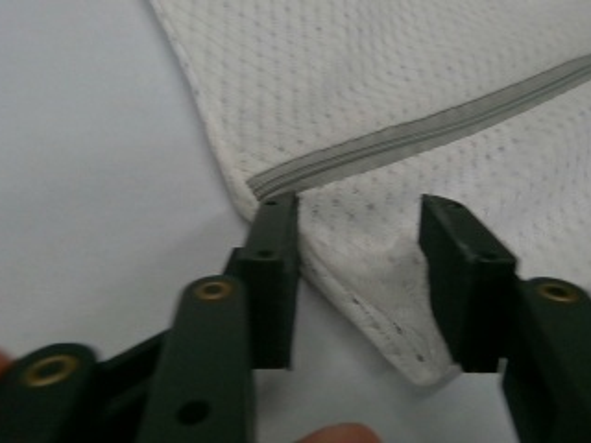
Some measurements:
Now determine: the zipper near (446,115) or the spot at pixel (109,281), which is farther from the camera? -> the zipper near (446,115)
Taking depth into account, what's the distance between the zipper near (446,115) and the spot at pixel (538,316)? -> 11.2 centimeters
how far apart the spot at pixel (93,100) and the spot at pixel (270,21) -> 7.6 centimeters
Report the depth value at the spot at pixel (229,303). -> 6.8 centimeters
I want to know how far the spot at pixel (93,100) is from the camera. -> 14.6 centimeters
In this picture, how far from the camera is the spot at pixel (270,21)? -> 16.4 centimeters
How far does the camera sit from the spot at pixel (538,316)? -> 6.1 centimeters
